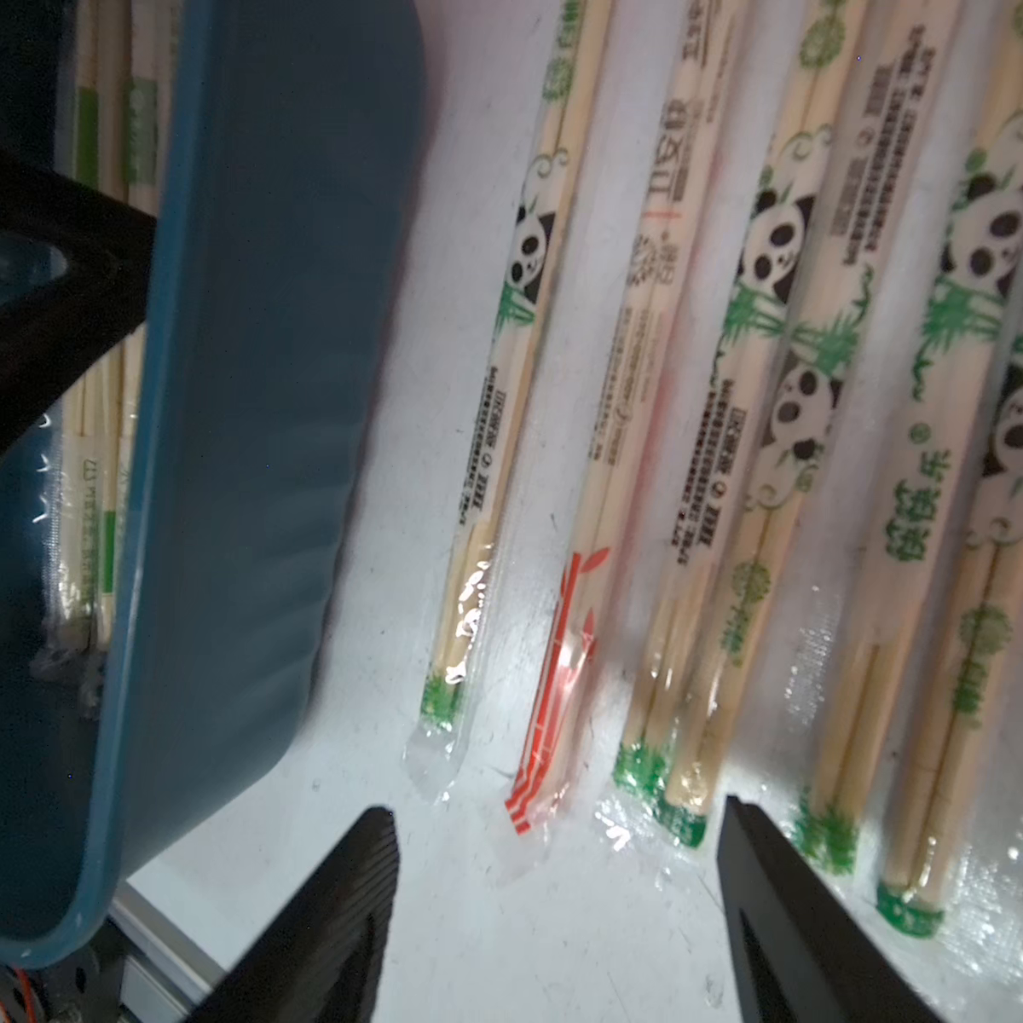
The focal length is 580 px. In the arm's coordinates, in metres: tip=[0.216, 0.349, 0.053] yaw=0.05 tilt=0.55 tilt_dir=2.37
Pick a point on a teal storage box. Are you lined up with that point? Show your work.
Teal storage box: at (22, 804)
Where the gripper would land: (641, 737)
Error right in the image ≈ -0.168 m
Error up in the image ≈ -0.032 m
Image right, in the arm's axes = (cos(yaw), sin(yaw)) = (cos(0.05), sin(0.05)) = (0.999, 0.050)
Image up, in the arm's axes = (-sin(yaw), cos(yaw)) = (-0.050, 0.999)
Move = error right · image right + error up · image up = -0.168 · (0.999, 0.050) + (-0.032) · (-0.050, 0.999) = (-0.166, -0.040) m
Target = tip + move = (0.216, 0.349) + (-0.166, -0.040) = (0.050, 0.309) m
Distance to move = √((-0.166)² + (-0.040)²) = 0.171 m
Lined up (within 0.02 m)? 0.171 ≥ 0.02, so no
